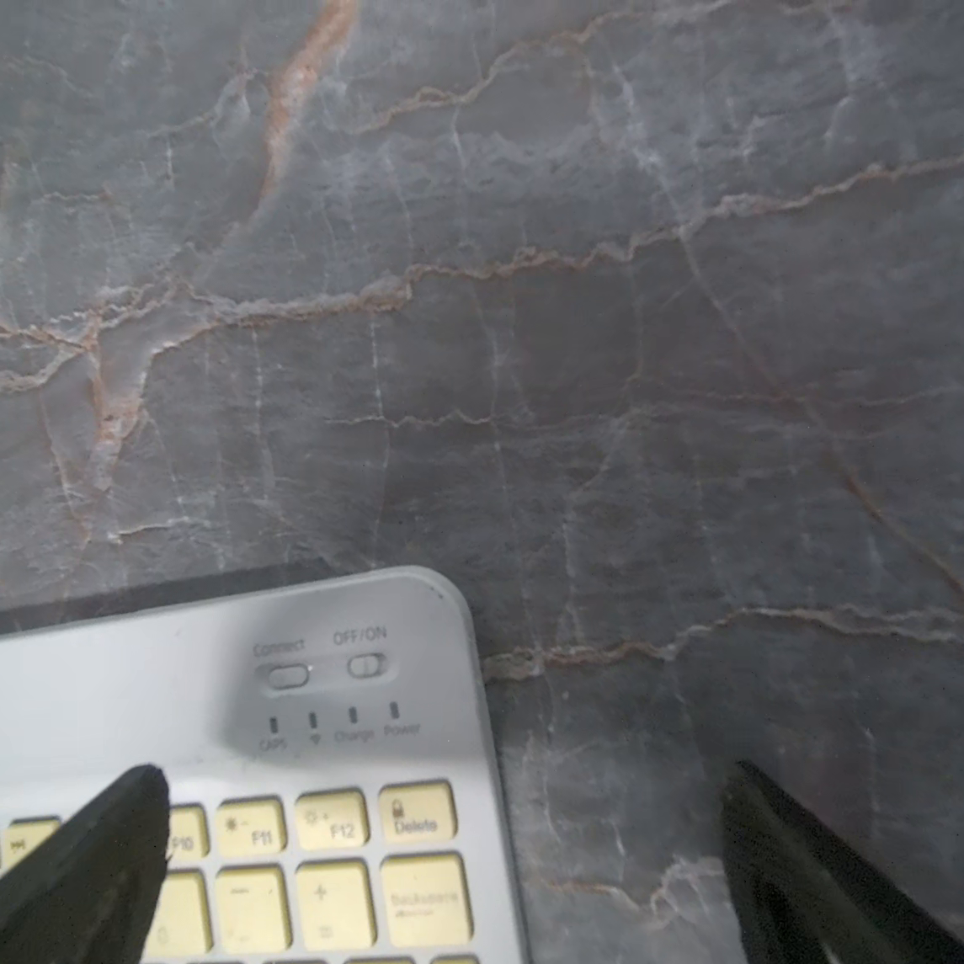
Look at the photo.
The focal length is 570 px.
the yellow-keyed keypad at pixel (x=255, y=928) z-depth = 110 mm
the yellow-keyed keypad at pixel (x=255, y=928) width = 14 mm
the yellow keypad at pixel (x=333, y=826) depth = 108 mm
